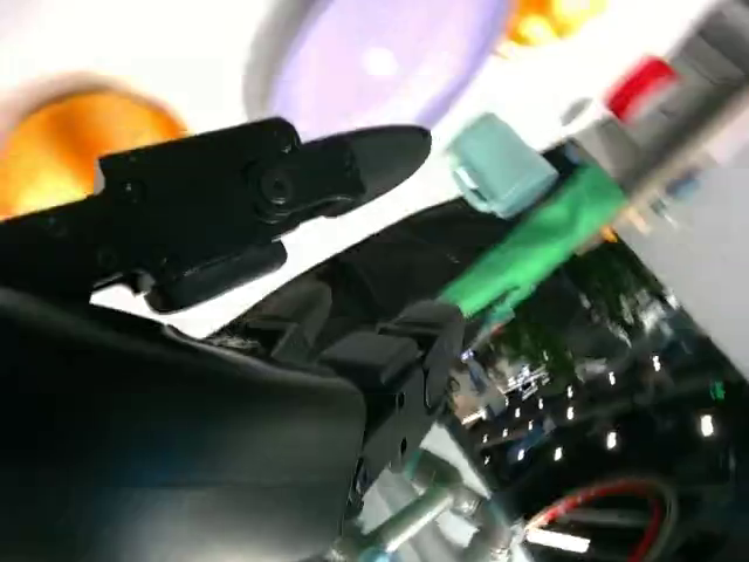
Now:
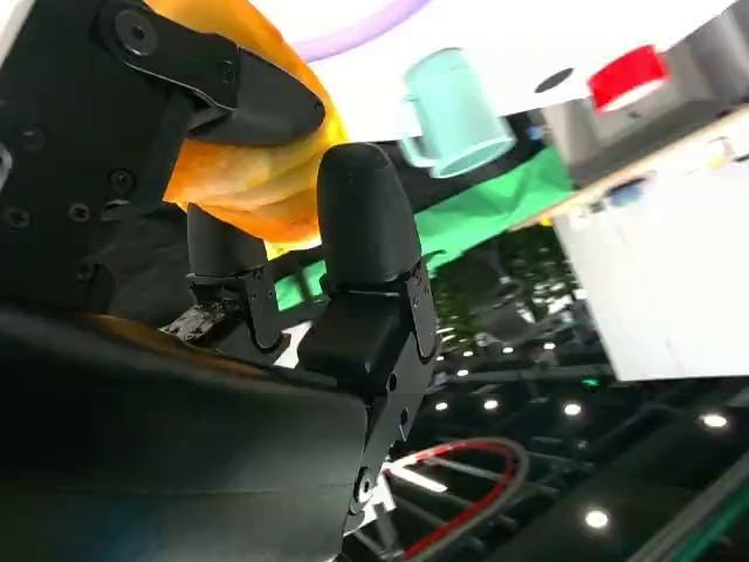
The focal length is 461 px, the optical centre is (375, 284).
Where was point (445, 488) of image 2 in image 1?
[589, 547]
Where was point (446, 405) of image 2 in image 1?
[562, 452]
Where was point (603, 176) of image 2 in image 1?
[655, 178]
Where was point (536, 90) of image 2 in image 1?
[563, 124]
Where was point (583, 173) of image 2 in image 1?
[632, 180]
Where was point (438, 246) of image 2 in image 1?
[511, 283]
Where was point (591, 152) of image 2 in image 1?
[638, 158]
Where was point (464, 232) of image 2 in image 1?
[532, 264]
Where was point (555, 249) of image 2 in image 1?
[629, 262]
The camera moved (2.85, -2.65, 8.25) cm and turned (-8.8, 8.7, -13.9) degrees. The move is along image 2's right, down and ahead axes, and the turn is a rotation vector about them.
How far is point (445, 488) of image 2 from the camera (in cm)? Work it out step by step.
Same point in image 1: (589, 547)
Lens distortion: small
Without the rotation = (589, 547) rotated by (8.8, -8.7, 13.9) degrees = (445, 481)
Parallax in y = 481 - 488 = -7 px, too small to triangulate
Estimated depth: about 477.1 cm
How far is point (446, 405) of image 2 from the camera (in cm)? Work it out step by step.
Same point in image 1: (562, 452)
Lens distortion: small
Without the rotation = (562, 452) rotated by (8.8, -8.7, 13.9) degrees = (446, 399)
Parallax in y = 399 - 405 = -6 px, too small to triangulate
Estimated depth: about 561.1 cm
